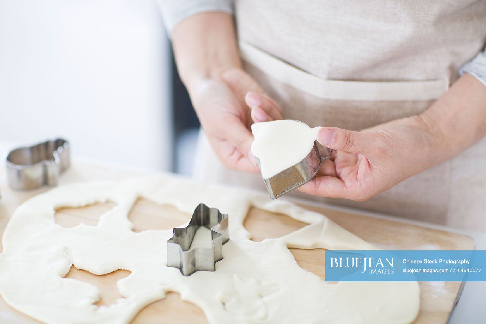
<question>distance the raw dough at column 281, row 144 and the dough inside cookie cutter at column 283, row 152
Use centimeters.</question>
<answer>Looks like 0.9 centimeters.</answer>
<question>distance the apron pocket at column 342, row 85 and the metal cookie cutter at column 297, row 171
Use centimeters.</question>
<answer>Looks like 14.5 centimeters.</answer>
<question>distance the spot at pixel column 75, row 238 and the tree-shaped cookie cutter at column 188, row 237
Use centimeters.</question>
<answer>Looks like 11.2 centimeters.</answer>
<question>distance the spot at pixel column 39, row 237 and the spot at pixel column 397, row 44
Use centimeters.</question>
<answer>Looks like 40.2 centimeters.</answer>
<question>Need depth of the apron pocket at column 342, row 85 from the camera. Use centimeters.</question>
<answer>Close to 70.8 centimeters.</answer>
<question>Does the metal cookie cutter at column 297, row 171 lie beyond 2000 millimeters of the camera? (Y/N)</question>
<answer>N</answer>
